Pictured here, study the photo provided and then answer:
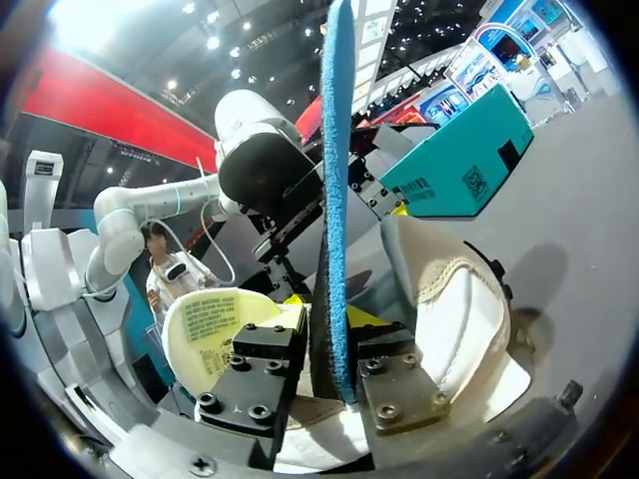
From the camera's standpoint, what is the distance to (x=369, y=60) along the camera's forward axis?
17.460 ft

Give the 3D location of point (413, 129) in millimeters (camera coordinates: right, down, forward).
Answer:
(1213, -1366, 2460)

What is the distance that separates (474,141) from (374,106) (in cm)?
733.9

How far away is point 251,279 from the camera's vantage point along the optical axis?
8.364ft

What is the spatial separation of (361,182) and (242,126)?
6.30 inches

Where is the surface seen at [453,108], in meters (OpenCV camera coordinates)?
(4.263, -4.011, 5.167)

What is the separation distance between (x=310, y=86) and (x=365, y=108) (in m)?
1.994

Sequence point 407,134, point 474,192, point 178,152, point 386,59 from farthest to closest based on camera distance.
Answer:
1. point 386,59
2. point 178,152
3. point 407,134
4. point 474,192

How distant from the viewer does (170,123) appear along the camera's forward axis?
388.8 cm

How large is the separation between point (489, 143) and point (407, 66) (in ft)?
27.185

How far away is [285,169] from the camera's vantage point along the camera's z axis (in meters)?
0.168

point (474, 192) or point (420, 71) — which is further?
point (420, 71)

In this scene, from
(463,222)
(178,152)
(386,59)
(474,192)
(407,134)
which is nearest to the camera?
(474,192)

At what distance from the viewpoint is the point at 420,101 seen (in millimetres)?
5658

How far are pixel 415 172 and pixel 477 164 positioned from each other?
123 mm

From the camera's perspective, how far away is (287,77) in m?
4.909

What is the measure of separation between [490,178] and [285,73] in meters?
6.429

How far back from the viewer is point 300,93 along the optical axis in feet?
18.558

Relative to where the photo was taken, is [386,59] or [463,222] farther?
[386,59]

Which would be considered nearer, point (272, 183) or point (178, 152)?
point (272, 183)

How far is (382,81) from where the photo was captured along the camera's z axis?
19.330ft

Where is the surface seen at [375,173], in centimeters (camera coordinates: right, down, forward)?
(64.0, -70.7, 251.6)

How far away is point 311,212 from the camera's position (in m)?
0.193
